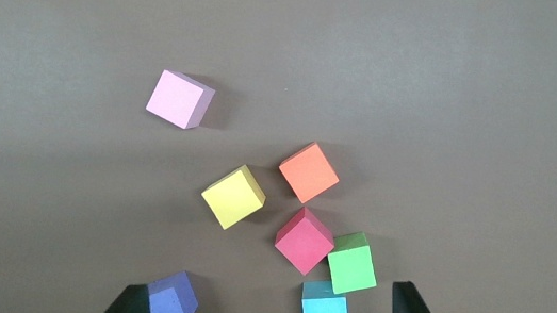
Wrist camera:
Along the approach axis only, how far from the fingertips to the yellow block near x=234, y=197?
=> 39.2 cm
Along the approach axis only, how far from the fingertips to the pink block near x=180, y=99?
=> 39.5 cm
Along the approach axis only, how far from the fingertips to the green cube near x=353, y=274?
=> 38.4 cm
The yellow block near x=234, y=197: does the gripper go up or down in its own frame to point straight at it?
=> down
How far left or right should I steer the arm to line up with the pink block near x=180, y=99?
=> 14.4 cm left
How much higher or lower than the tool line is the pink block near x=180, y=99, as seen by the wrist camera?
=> 6.6 cm up
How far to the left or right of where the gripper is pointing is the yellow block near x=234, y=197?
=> 7.3 cm left
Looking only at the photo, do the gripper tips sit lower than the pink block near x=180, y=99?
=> yes
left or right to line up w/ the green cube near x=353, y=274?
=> right
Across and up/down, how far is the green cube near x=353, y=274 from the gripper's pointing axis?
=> 8.8 cm right, 17.3 cm down
